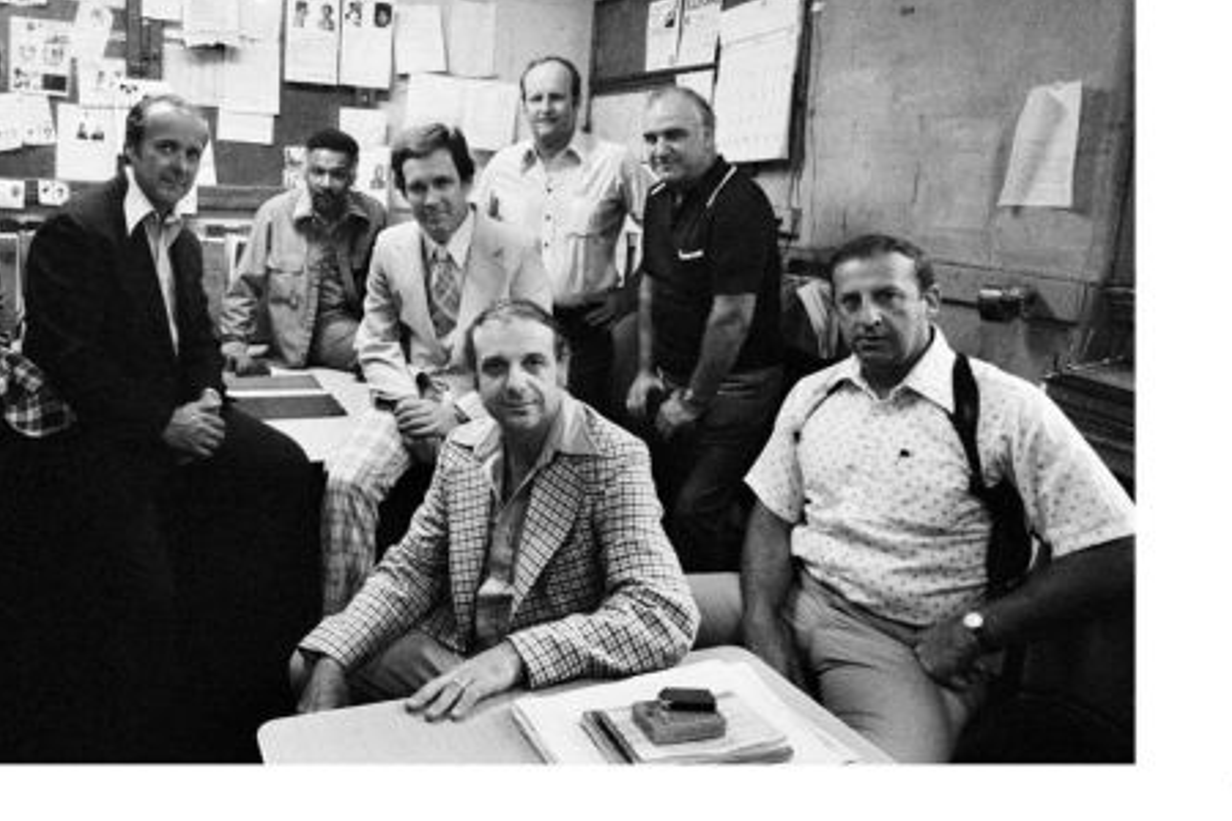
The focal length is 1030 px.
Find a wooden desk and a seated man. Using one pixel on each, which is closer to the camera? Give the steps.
Wooden desk: pixel (475, 729), depth ≈ 139.6 cm
Seated man: pixel (162, 469), depth ≈ 220.8 cm
Compare the depths: 139.6 < 220.8
Answer: wooden desk
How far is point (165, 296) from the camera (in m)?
2.14
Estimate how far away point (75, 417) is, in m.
2.03
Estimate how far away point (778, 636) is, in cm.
195.1
